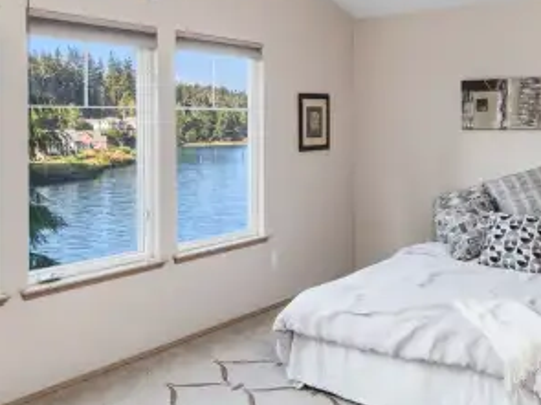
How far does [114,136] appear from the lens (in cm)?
390

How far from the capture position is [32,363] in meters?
3.50

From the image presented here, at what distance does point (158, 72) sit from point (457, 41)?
2.45m

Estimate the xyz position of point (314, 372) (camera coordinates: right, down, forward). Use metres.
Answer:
(0.23, 0.87, 3.51)

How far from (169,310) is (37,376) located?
0.91 m

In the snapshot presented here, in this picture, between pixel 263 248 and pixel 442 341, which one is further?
pixel 263 248

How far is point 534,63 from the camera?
15.3 feet

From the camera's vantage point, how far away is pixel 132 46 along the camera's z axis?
3.86 m

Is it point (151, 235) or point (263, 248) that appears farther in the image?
point (263, 248)

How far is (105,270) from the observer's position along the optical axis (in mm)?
3860

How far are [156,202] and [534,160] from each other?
274 centimetres

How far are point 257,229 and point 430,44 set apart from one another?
2.04m

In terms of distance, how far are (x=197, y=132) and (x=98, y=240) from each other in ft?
3.20

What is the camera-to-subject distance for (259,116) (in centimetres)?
478

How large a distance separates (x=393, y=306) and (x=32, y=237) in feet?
6.31

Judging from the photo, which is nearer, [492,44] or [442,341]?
[442,341]

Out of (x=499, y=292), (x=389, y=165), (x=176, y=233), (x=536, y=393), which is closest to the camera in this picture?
(x=536, y=393)

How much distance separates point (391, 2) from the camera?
5.15 meters

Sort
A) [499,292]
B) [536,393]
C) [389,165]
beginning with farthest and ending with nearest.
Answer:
[389,165] → [499,292] → [536,393]

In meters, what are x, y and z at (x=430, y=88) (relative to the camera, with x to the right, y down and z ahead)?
(1.30, -0.93, 5.20)

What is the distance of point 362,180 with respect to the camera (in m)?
5.72

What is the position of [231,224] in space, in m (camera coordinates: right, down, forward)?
(-0.27, 0.15, 4.76)

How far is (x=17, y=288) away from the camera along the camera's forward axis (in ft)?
11.2
